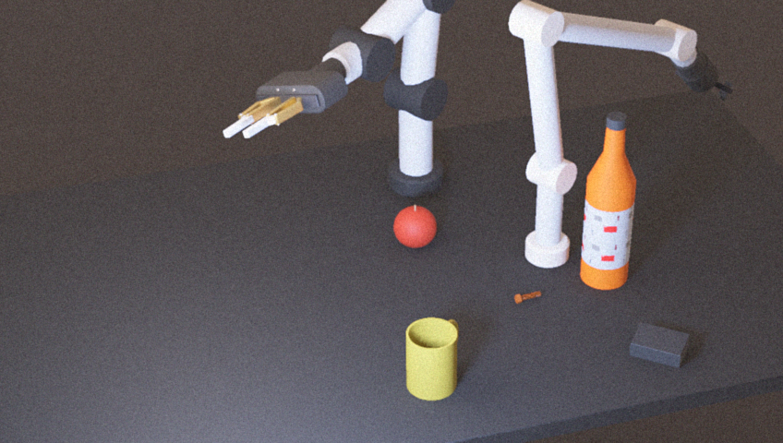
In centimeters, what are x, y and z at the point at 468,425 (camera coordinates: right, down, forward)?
(11.1, 29.3, 211.2)

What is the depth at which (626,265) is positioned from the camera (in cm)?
237.0

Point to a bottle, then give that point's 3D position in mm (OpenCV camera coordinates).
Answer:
(608, 211), at (339, -15, 2291)

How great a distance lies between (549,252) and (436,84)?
35.3cm

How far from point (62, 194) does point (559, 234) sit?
2.941 ft

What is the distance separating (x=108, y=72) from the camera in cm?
438.3

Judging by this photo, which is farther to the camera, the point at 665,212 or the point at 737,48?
the point at 737,48

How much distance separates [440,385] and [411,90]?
1.921ft

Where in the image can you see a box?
[659,344]

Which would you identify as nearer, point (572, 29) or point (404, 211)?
point (572, 29)

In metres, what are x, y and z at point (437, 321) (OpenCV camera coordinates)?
(0.067, 0.148, 2.164)

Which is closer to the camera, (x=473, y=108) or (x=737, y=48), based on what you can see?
(x=473, y=108)

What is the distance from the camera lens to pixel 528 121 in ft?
9.263

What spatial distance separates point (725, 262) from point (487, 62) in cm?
206.1

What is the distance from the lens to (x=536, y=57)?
218.3cm

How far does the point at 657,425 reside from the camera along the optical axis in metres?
3.065

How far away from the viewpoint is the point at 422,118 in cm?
251.7

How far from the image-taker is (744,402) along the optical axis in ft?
10.233

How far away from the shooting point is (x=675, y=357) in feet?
7.223
